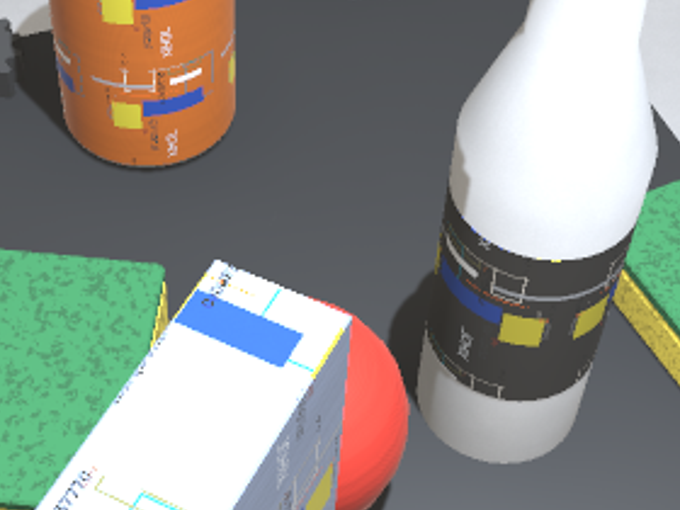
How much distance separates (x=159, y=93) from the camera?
57.7 cm

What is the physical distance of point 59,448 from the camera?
0.482 metres

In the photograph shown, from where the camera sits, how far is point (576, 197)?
1.382 ft

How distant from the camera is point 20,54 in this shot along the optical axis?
2.076ft

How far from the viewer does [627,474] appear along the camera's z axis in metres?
0.528

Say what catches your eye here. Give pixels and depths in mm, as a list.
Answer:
- sponge [27, 384]: 498 mm

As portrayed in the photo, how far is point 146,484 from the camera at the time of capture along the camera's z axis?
321mm

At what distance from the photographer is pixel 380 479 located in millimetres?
472

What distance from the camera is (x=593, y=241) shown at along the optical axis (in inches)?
17.21
